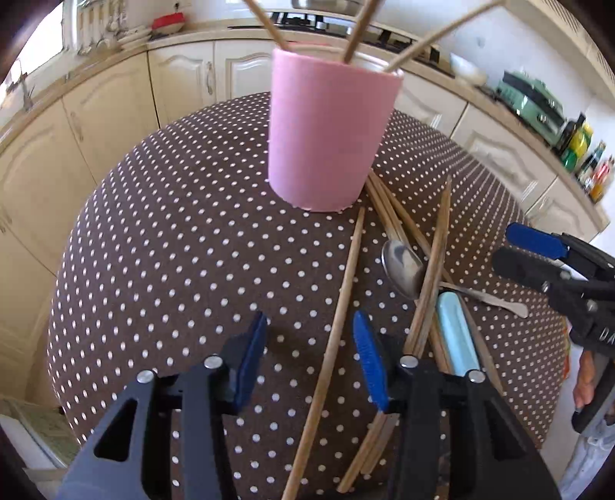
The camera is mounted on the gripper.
[request] Which one is more distant from the lens: the pink cup seen at <327, 131> or the point at <493, 292>?
[reply] point at <493, 292>
[request] Tell me which of the point at <477, 172> and the point at <358, 323> sits nearer to the lens.
[reply] point at <358, 323>
[request] How much distance lies between the pink cup seen at <327, 131> and the point at <248, 371>, point to point? Measure in centimeters. Digits only.
[reply] 13
[request] Guess how far the point at <253, 334> is from the lens. Measure in centimeters. Digits only.
[reply] 10
[request] Compute the norm of the vector from the point at <493, 292> to the point at <253, 334>. Measure in centimeters. Digits only.
[reply] 20
[request] how far is the point at <254, 454> from the point at <496, 139> in real life
Measure in centimeters. Digits only.
[reply] 81
